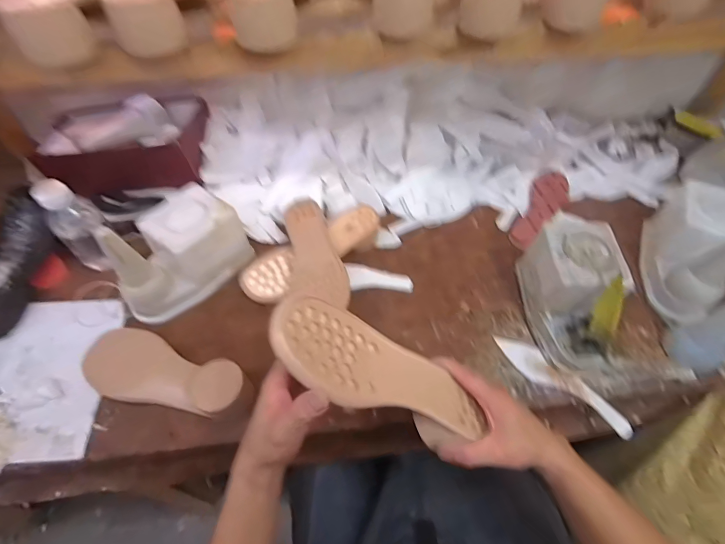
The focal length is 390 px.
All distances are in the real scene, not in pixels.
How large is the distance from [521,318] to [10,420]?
2.416 feet

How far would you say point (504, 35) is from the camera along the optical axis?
1.468ft

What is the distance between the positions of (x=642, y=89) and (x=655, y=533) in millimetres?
848

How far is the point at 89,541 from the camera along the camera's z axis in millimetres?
1038

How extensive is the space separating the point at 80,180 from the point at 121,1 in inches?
17.43

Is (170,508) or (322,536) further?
(170,508)

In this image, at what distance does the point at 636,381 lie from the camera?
0.55 m

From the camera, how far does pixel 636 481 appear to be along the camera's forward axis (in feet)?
1.95

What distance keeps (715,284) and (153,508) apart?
1421 mm

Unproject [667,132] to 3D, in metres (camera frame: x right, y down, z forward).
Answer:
(0.649, -0.297, 0.828)

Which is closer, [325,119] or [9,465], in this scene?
[9,465]

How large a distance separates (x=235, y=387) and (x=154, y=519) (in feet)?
3.12

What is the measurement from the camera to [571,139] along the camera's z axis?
798 millimetres

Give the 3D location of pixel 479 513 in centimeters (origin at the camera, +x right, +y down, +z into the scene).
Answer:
(16.4, 33.7, 54.3)

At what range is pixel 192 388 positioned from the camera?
19.71 inches

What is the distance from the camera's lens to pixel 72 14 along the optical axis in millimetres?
390

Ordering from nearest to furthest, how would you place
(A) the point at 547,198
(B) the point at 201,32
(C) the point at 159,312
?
1. (B) the point at 201,32
2. (C) the point at 159,312
3. (A) the point at 547,198

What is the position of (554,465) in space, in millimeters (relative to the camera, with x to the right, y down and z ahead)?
(187, 188, 378)

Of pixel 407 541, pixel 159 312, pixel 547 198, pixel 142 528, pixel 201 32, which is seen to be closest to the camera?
pixel 201 32

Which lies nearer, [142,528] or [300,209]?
[300,209]

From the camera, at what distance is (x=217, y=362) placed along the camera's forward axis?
52.2 centimetres

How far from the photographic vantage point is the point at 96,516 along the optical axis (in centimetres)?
106.8

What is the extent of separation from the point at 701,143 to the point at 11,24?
1088 mm
